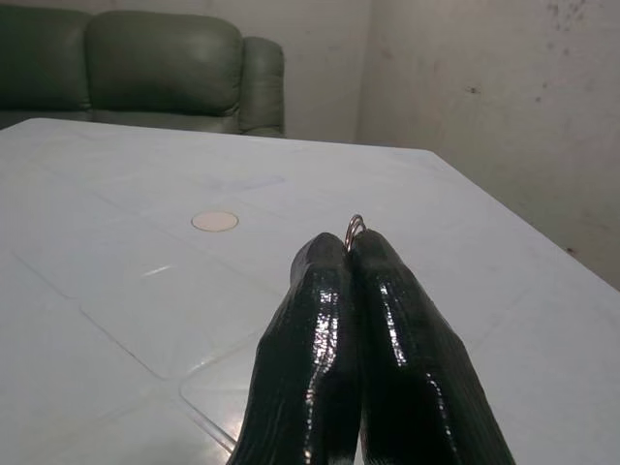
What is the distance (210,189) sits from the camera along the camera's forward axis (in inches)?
19.31

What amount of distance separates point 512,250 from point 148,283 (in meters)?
0.358

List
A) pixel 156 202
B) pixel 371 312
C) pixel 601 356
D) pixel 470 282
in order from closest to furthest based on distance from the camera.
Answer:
pixel 371 312
pixel 601 356
pixel 470 282
pixel 156 202

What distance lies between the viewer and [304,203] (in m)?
0.475

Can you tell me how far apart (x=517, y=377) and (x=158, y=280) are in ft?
0.872

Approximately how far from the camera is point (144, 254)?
0.344 meters

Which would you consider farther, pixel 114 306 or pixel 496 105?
pixel 496 105

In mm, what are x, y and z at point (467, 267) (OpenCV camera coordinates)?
(150, 39, 371)

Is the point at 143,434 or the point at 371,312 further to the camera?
the point at 143,434

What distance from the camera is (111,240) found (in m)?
0.359

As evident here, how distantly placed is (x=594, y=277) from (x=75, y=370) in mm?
435

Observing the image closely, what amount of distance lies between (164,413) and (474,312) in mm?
233

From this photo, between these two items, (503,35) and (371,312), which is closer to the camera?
(371,312)

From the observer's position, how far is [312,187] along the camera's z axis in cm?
53.2

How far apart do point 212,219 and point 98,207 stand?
0.123 meters

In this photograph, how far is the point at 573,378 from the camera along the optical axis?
253mm

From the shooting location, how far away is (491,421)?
0.060 m

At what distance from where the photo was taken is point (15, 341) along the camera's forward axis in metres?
0.241

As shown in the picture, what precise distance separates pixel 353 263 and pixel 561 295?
1.105 ft

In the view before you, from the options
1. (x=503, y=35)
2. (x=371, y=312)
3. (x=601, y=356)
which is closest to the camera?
(x=371, y=312)

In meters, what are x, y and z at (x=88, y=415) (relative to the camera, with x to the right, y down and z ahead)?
(-0.113, 0.096, 0.200)

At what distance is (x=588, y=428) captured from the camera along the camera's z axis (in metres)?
0.219

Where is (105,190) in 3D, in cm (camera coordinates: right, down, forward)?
(-23.8, -4.3, 45.9)
